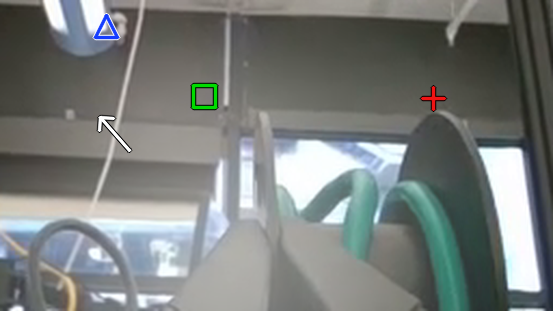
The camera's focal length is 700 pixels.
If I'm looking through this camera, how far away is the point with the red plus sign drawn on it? 3.72 meters
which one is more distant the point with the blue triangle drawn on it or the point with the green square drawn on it the point with the green square drawn on it
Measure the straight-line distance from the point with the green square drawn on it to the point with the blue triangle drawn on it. 1.22 meters
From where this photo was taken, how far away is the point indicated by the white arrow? 3.41 meters
